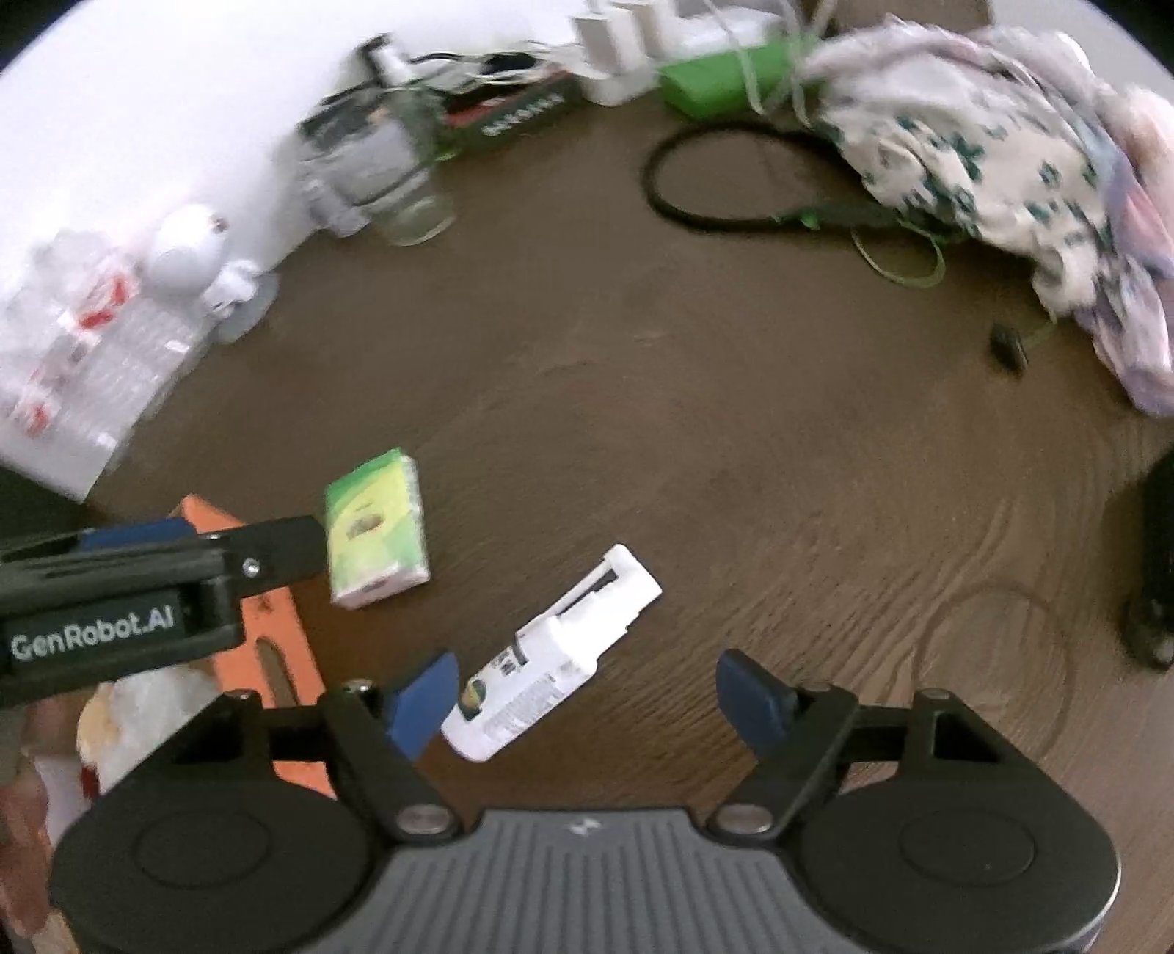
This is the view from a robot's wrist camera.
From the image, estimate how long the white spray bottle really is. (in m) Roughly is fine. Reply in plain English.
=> Roughly 0.10 m at its longest.
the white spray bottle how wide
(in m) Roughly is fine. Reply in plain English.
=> roughly 0.03 m
